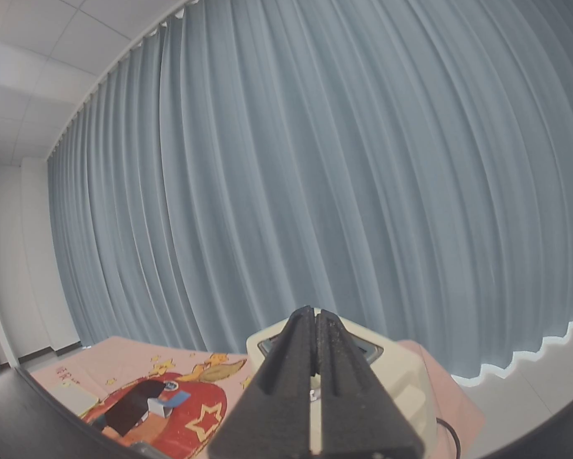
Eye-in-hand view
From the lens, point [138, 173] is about 132.7 centimetres away.
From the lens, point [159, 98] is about 119.5 centimetres away.
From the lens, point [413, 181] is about 77.0 centimetres away.
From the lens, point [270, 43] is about 87.4 centimetres away.
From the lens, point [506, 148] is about 57.8 centimetres away.
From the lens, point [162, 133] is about 115.9 centimetres away.
